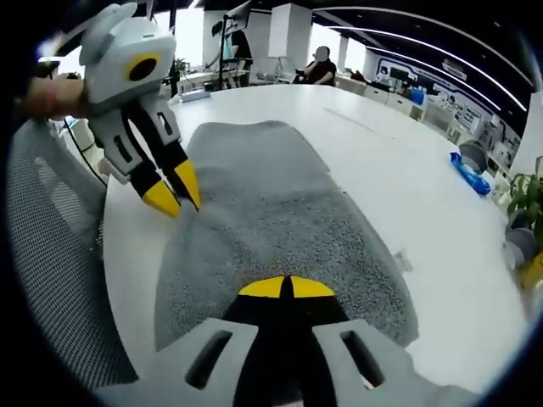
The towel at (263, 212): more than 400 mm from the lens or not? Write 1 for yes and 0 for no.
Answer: 0
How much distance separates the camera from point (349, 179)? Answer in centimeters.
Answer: 22.6 cm
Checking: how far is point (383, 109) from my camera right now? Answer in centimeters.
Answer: 67.7 cm
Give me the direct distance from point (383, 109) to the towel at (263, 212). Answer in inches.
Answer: 33.0 in
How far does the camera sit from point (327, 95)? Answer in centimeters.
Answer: 69.1 cm
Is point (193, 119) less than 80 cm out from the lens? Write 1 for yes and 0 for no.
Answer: 1
